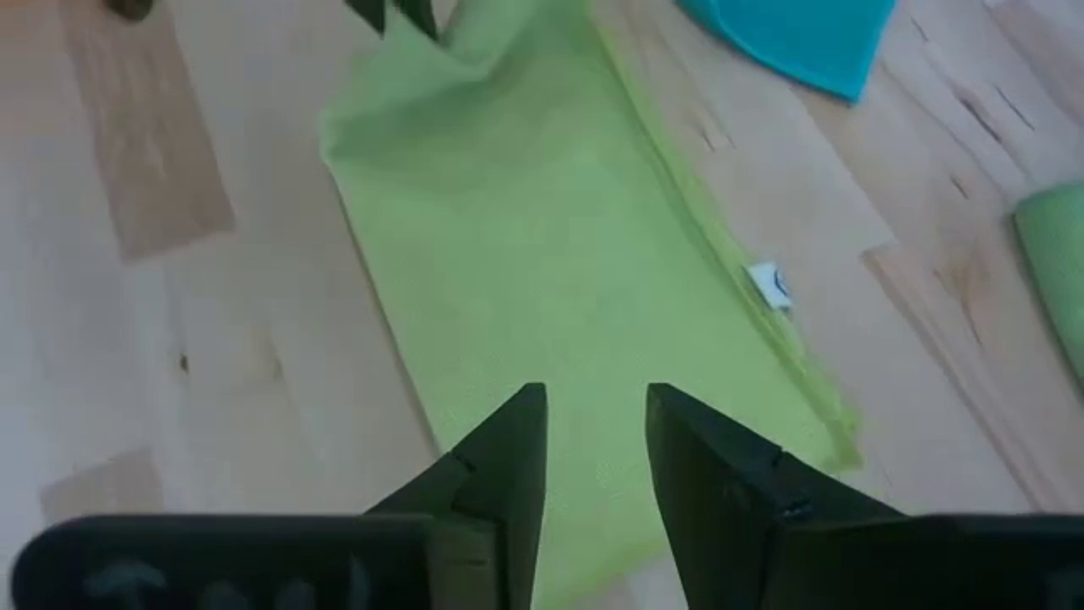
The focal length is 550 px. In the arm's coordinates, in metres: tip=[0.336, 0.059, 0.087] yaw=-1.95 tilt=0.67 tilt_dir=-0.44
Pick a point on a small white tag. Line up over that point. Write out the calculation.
Small white tag: pixel (766, 273)
Going straight down, the gripper lands at: (559, 442)
Offset right in the picture ≈ 0.089 m
Offset up in the picture ≈ 0.071 m
Picture right, in the arm's axes = (cos(yaw), sin(yaw)) = (cos(-1.95), sin(-1.95)) = (-0.370, -0.929)
Picture up, in the arm's axes = (-sin(yaw), cos(yaw)) = (0.929, -0.370)
Move = offset right · picture right + offset up · picture up = 0.089 · (-0.370, -0.929) + 0.071 · (0.929, -0.370) = (0.033, -0.109) m
New position = tip + move = (0.336, 0.059) + (0.033, -0.109) = (0.369, -0.050) m
Distance to move = √(0.033² + (-0.109)²) = 0.114 m
Lined up to begin with (within 0.02 m)? 0.114 ≥ 0.02, so no
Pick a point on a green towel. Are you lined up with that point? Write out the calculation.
Green towel: pixel (554, 260)
Going straight down, the gripper lands at: (559, 442)
Offset right in the picture ≈ -0.003 m
Offset up in the picture ≈ 0.074 m
Picture right, in the arm's axes = (cos(yaw), sin(yaw)) = (cos(-1.95), sin(-1.95)) = (-0.370, -0.929)
Picture up, in the arm's axes = (-sin(yaw), cos(yaw)) = (0.929, -0.370)
Move = offset right · picture right + offset up · picture up = -0.003 · (-0.370, -0.929) + 0.074 · (0.929, -0.370) = (0.070, -0.025) m
New position = tip + move = (0.336, 0.059) + (0.070, -0.025) = (0.406, 0.034) m
Distance to move = √(0.070² + (-0.025)²) = 0.074 m
Lined up (within 0.02 m)? 0.074 ≥ 0.02, so no
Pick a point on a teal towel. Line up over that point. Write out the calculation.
Teal towel: pixel (810, 39)
Going straight down, the gripper lands at: (559, 442)
Offset right in the picture ≈ 0.127 m
Offset up in the picture ≈ 0.198 m
Picture right, in the arm's axes = (cos(yaw), sin(yaw)) = (cos(-1.95), sin(-1.95)) = (-0.370, -0.929)
Picture up, in the arm's axes = (-sin(yaw), cos(yaw)) = (0.929, -0.370)
Move = offset right · picture right + offset up · picture up = 0.127 · (-0.370, -0.929) + 0.198 · (0.929, -0.370) = (0.137, -0.191) m
New position = tip + move = (0.336, 0.059) + (0.137, -0.191) = (0.473, -0.132) m
Distance to move = √(0.137² + (-0.191)²) = 0.235 m
Lined up to begin with (within 0.02 m)? 0.235 ≥ 0.02, so no
